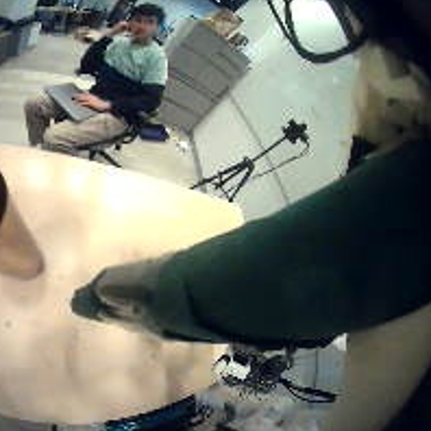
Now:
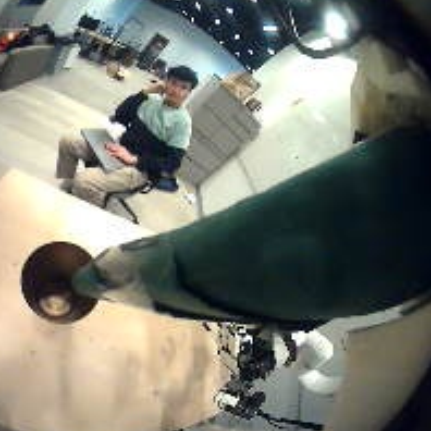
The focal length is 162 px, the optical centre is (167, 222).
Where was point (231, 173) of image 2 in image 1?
[225, 114]
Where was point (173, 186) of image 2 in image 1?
[161, 135]
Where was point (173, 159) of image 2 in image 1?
[151, 98]
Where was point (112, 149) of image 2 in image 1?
[80, 99]
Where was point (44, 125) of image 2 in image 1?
[14, 102]
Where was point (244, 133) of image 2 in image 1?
[233, 70]
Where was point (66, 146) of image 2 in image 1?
[32, 109]
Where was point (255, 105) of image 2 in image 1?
[241, 40]
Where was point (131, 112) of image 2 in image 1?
[98, 59]
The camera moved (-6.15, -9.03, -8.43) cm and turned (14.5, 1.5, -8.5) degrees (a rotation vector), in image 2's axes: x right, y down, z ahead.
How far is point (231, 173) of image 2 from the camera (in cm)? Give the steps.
Match in image 1: (225, 114)
Lens distortion: too large to triangulate
Depth by eye ≈ 206.0 cm
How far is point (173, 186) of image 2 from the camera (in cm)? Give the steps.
Match in image 1: (161, 135)
Lens distortion: too large to triangulate
Depth by eye ≈ 215.1 cm
